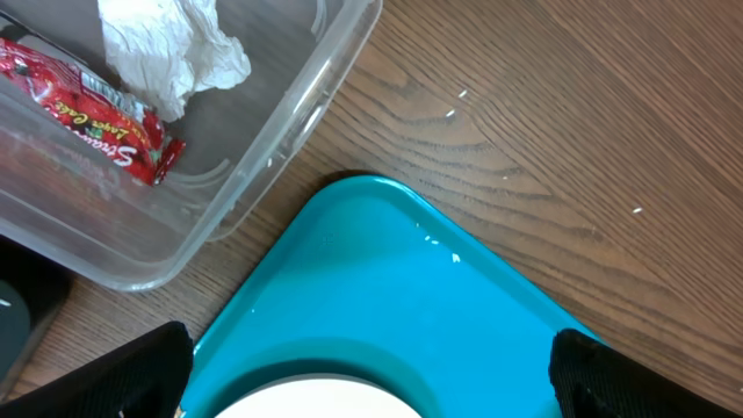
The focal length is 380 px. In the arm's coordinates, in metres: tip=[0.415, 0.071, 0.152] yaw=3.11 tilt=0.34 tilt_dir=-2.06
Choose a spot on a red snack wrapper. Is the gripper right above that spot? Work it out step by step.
Red snack wrapper: at (114, 122)
Going straight down, the gripper lands at: (333, 225)
Offset right in the image ≈ -0.115 m
Offset up in the image ≈ 0.061 m
Image right, in the arm's axes = (cos(yaw), sin(yaw)) = (cos(3.11), sin(3.11)) = (-1.000, 0.032)
Image up, in the arm's axes = (-sin(yaw), cos(yaw)) = (-0.032, -1.000)
Move = offset right × image right + offset up × image up = -0.115 × (-1.000, 0.032) + 0.061 × (-0.032, -1.000) = (0.113, -0.065) m
New position = tip + move = (0.415, 0.071) + (0.113, -0.065) = (0.528, 0.006) m
Length of the move = √(0.113² + (-0.065)²) = 0.130 m
Lined up (within 0.02 m)? 0.130 ≥ 0.02, so no
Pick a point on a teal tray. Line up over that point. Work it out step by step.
Teal tray: at (377, 300)
Going straight down, the gripper lands at: (333, 225)
Offset right in the image ≈ 0.031 m
Offset up in the image ≈ -0.053 m
Image right, in the arm's axes = (cos(yaw), sin(yaw)) = (cos(3.11), sin(3.11)) = (-1.000, 0.032)
Image up, in the arm's axes = (-sin(yaw), cos(yaw)) = (-0.032, -1.000)
Move = offset right × image right + offset up × image up = 0.031 × (-1.000, 0.032) + (-0.053) × (-0.032, -1.000) = (-0.029, 0.054) m
New position = tip + move = (0.415, 0.071) + (-0.029, 0.054) = (0.386, 0.125) m
Length of the move = √((-0.029)² + 0.054²) = 0.061 m
Lined up to begin with (within 0.02 m)? 0.061 ≥ 0.02, so no
